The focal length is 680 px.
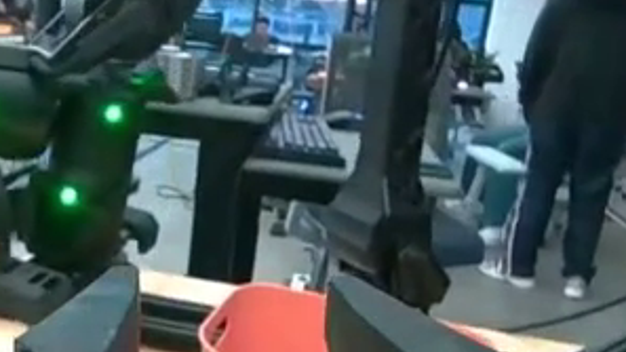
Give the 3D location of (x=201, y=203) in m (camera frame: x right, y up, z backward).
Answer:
(-0.196, -0.048, -1.173)

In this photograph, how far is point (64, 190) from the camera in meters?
0.446

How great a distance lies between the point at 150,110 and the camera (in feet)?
3.738

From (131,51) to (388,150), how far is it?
0.232 metres

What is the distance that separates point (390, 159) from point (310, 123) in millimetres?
912

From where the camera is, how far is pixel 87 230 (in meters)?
0.461

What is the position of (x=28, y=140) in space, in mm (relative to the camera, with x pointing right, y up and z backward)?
(-183, 23, -417)

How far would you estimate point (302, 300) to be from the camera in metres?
0.562

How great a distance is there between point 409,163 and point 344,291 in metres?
0.481

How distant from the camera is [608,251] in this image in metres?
4.206

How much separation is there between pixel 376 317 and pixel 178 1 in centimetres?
38.0

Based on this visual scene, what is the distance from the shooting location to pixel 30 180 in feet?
1.464

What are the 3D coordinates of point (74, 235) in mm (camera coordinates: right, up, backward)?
(-167, -41, -458)

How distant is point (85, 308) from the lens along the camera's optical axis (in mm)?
85

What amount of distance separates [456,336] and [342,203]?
0.498m

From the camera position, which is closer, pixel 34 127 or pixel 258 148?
pixel 34 127

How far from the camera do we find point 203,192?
3.829 ft

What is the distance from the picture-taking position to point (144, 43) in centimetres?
42.0

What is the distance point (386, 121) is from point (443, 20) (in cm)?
8.7

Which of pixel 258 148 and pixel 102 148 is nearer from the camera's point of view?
pixel 102 148
